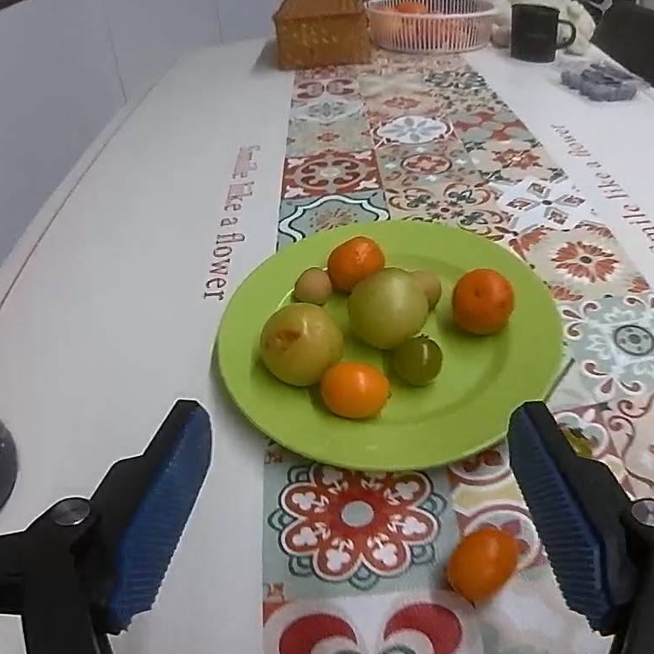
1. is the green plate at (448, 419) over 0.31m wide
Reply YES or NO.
NO
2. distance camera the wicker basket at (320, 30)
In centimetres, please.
approximately 81.1cm
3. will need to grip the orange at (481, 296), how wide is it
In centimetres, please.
approximately 3.9cm
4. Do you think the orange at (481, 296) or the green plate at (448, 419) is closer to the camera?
the green plate
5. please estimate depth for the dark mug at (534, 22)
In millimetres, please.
approximately 798mm
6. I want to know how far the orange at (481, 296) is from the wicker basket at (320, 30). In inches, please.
approximately 26.1in
